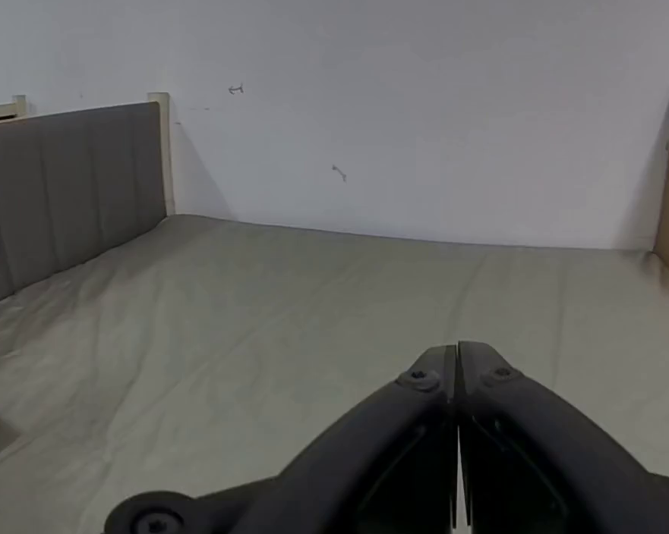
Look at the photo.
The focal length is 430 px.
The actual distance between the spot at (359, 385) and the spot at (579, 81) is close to 35 inches.
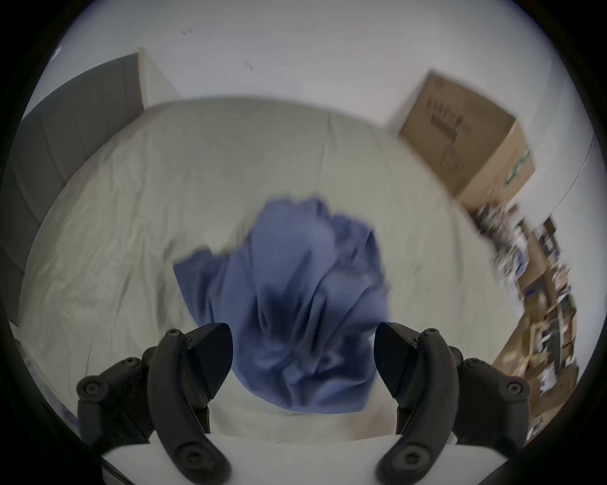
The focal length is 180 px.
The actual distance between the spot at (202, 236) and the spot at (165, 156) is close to 10 inches.
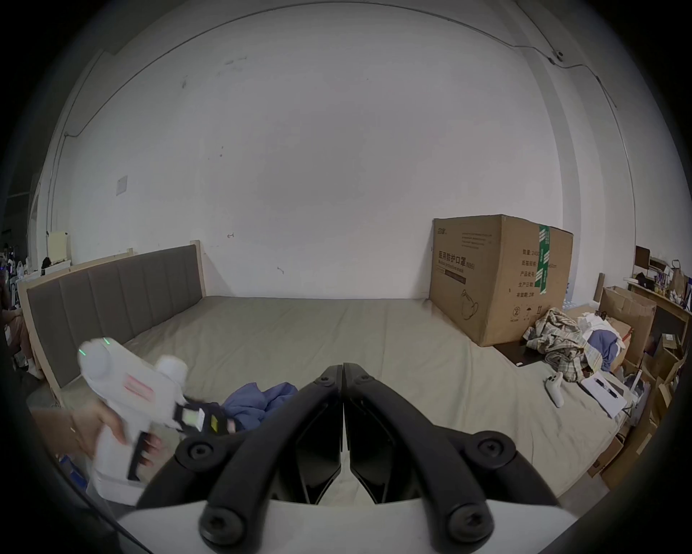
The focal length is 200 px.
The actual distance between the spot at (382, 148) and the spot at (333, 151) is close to 11 inches.
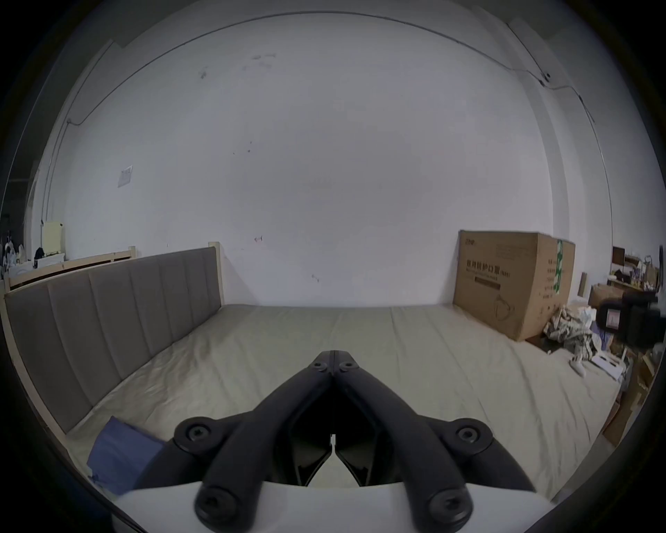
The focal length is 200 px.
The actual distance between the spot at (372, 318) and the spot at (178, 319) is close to 36 inches.
